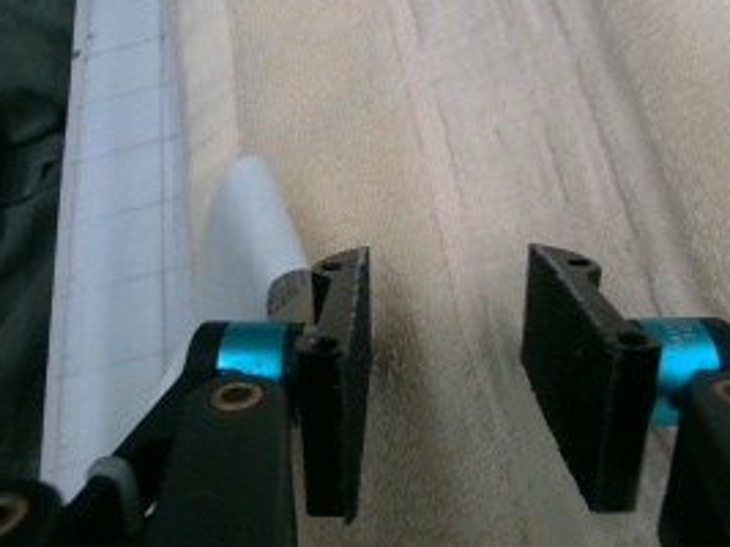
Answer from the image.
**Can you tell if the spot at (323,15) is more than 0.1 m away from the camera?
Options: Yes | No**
Yes

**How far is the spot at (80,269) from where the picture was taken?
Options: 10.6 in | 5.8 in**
5.8 in

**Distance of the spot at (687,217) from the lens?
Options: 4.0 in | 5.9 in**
5.9 in

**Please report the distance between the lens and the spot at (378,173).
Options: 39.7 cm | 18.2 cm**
18.2 cm

